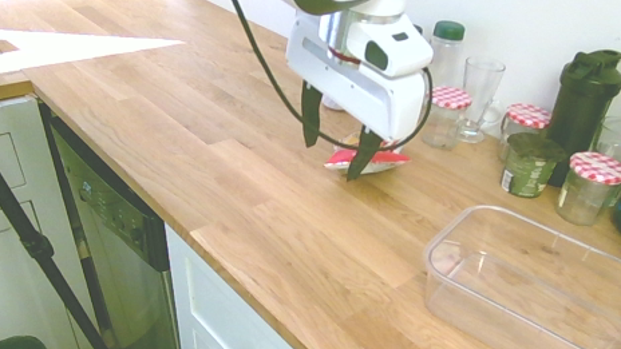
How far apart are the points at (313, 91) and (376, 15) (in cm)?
15.5
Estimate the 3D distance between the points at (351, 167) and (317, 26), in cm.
17.2
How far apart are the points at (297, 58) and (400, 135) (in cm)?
17.5
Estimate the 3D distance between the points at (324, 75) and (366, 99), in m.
0.07
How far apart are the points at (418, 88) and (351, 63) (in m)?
0.08
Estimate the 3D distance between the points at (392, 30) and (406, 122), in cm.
9.7
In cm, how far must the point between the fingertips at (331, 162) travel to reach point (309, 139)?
4.3
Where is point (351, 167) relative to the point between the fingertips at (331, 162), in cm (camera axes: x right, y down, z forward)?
2.6, 1.3, -4.3
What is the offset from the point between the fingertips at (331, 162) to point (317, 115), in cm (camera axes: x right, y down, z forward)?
-1.7, -6.0, -1.6
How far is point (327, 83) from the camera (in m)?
0.62
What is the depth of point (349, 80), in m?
0.59
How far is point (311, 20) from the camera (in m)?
0.60
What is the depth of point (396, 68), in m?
0.52
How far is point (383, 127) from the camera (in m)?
0.58
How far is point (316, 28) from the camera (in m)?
0.60
